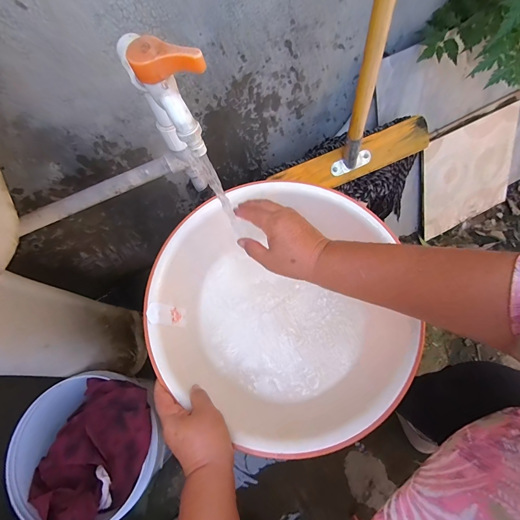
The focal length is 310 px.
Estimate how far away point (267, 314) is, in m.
0.413
